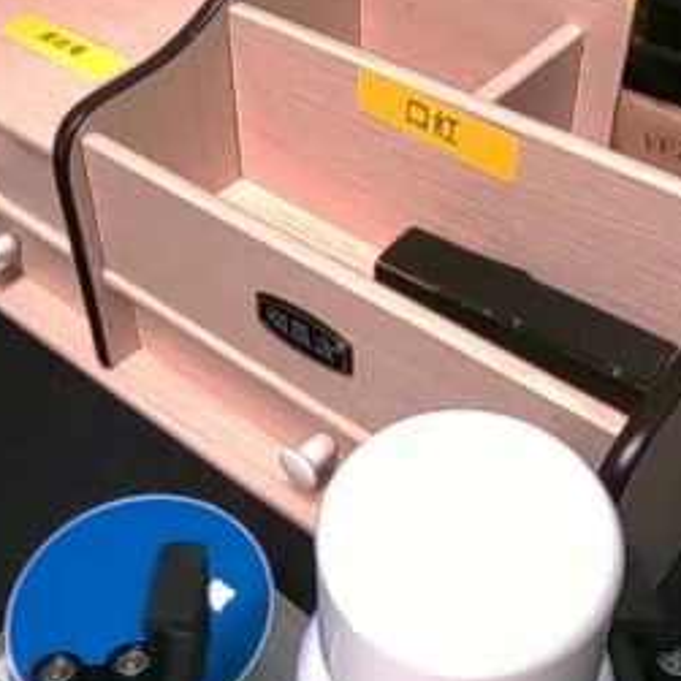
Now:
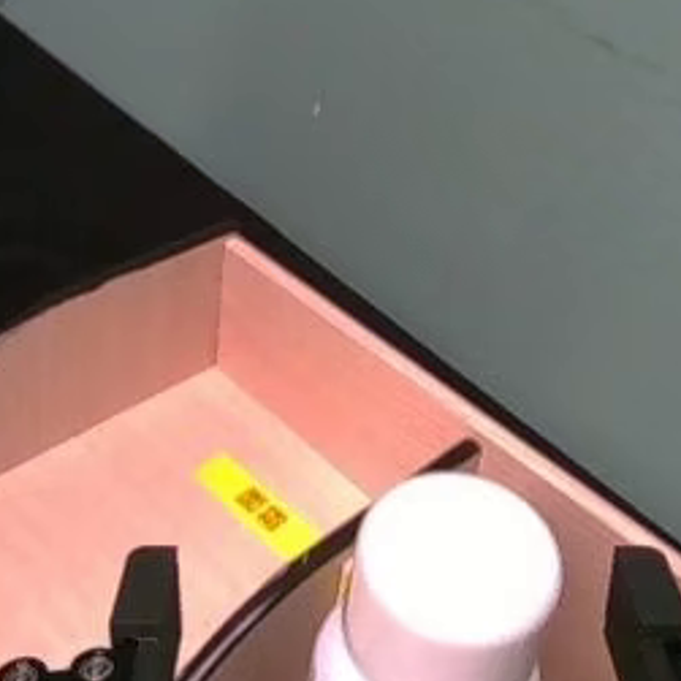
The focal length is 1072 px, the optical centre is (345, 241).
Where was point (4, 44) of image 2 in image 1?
out of view
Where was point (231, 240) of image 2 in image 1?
out of view
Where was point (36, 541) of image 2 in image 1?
out of view
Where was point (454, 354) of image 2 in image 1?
out of view
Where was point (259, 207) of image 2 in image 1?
out of view
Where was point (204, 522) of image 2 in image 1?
out of view
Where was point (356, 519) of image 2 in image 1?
out of view
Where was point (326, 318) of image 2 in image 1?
out of view
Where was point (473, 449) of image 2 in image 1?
out of view
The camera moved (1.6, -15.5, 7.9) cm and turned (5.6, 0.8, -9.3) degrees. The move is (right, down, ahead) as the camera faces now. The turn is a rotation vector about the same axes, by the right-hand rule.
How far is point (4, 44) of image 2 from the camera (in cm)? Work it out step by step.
Same point in image 1: out of view, so can't triangulate
Depth ≈ 73.8 cm
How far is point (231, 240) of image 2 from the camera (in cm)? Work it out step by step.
Same point in image 1: out of view, so can't triangulate
Depth ≈ 34.1 cm
